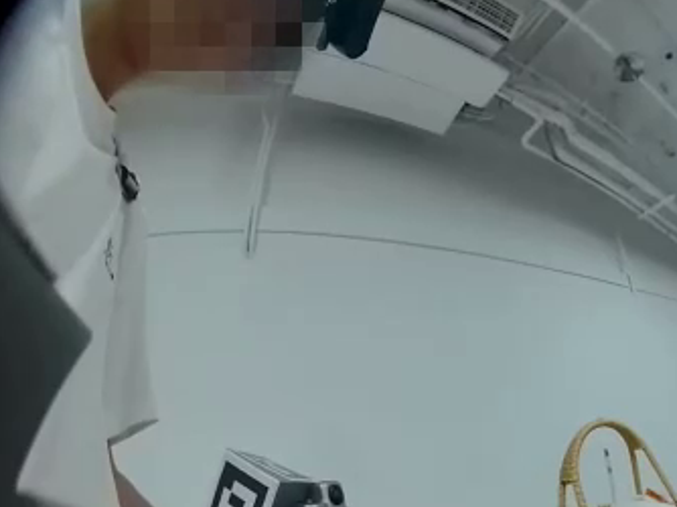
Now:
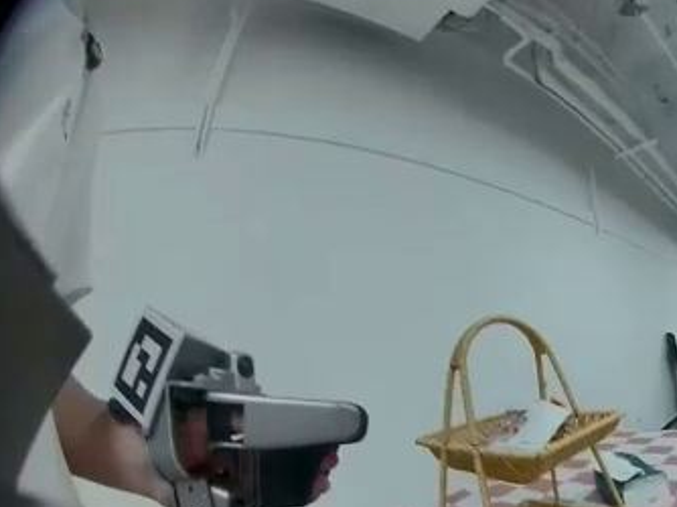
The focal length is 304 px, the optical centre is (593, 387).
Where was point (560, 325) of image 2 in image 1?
[614, 391]
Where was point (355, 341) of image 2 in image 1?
[419, 428]
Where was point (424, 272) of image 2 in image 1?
[478, 356]
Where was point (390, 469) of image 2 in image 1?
out of view
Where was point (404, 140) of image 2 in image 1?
[443, 232]
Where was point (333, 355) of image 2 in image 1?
[399, 444]
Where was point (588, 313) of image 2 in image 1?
[637, 373]
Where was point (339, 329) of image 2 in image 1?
[403, 418]
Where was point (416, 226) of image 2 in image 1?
[466, 312]
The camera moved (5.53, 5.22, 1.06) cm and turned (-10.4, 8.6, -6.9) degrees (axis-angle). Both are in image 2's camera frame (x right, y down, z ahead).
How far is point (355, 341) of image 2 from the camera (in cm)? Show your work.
Same point in image 1: (419, 428)
Lens distortion: too large to triangulate
Depth ≈ 97.4 cm
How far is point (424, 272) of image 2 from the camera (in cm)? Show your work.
Same point in image 1: (478, 356)
Lens distortion: too large to triangulate
Depth ≈ 121.3 cm
